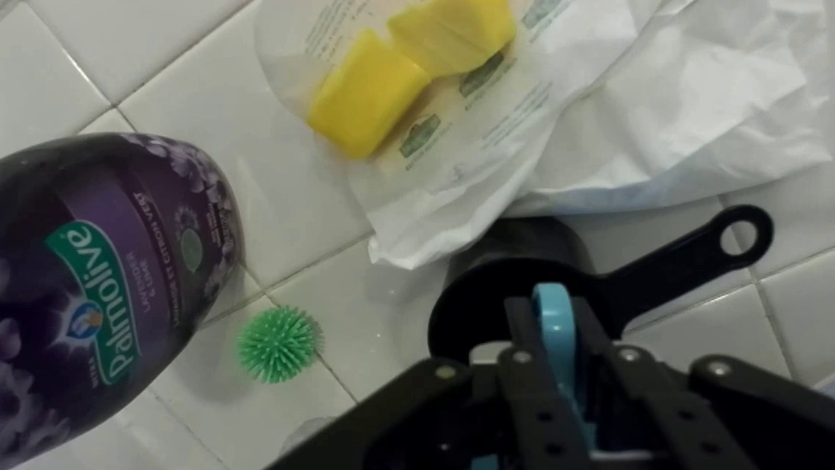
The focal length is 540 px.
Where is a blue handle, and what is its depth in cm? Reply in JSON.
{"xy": [558, 326], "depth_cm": 15.1}
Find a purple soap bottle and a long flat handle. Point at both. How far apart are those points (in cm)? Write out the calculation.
Purple soap bottle: pixel (101, 293), depth ≈ 18.3 cm
Long flat handle: pixel (685, 274), depth ≈ 20.0 cm
Offset in the image plane ≈ 20.5 cm
Depth offset = 20.0 - 18.3 = 1.7 cm
Distance = sqrt(offset in the image plane^2 + depth offset^2) = sqrt(20.5^2 + 1.7^2) = 20.6 cm
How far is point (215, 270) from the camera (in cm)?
25.8
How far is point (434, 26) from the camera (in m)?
0.20
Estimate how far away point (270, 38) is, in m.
0.20
